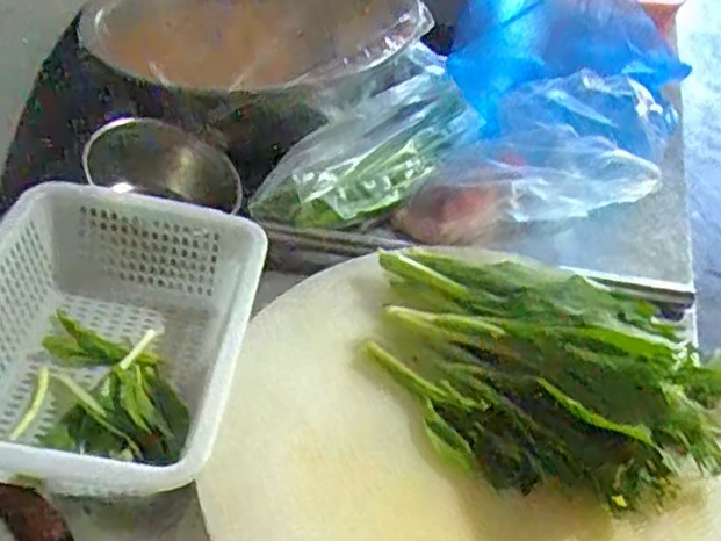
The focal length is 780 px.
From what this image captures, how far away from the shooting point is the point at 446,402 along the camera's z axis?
0.63m

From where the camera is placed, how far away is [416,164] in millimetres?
917

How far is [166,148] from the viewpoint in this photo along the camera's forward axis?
878 millimetres

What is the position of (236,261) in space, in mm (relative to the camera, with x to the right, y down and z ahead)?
(-120, -8, 757)

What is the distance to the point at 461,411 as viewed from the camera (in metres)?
0.62

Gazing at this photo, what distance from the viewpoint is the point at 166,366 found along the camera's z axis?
0.73 m

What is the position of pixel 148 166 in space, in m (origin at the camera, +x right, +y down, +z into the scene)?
(-0.238, -0.116, 0.883)

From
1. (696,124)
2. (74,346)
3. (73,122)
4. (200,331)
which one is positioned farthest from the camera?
(696,124)

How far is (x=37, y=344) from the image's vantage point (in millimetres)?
719

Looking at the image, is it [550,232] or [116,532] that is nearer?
[116,532]

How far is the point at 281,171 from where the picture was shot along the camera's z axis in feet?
2.80

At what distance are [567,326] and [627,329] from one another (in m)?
0.05

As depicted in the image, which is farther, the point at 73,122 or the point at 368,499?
the point at 73,122

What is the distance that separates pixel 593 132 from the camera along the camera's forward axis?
87.0 centimetres

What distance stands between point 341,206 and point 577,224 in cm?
26.2

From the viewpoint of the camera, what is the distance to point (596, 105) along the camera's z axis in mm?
866

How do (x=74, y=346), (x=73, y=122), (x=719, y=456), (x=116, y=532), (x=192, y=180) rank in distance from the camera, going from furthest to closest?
(x=73, y=122) > (x=192, y=180) > (x=74, y=346) > (x=116, y=532) > (x=719, y=456)

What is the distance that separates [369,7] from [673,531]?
1.08 m

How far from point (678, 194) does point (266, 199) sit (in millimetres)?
481

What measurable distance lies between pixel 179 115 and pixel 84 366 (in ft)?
1.01

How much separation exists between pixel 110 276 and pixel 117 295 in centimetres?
2.0

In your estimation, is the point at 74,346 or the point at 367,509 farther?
the point at 74,346

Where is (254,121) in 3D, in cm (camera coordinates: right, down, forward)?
(-12.1, -17.1, 90.1)
